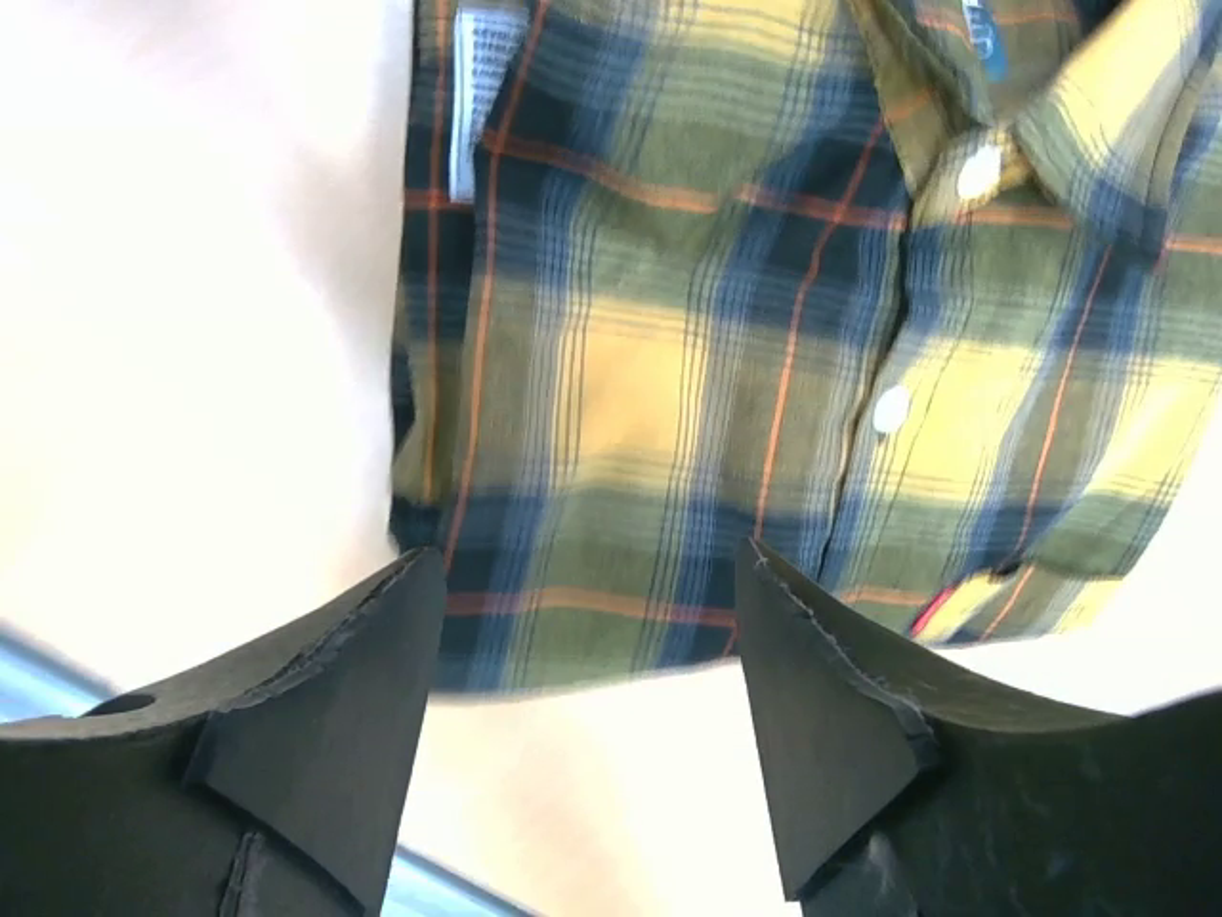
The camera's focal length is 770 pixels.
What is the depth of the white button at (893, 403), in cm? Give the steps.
Physical span ≈ 1.5 cm
Edges: (884, 432), (899, 387)
Apparent span = √((899 - 884)² + (432 - 387)²) = 47 px
Depth = focal length × physical span / apparent span = 770 × 1.5 / 47 = 24.6 cm
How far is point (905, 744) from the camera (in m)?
0.06
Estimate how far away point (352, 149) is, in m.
0.23
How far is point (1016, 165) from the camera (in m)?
0.22
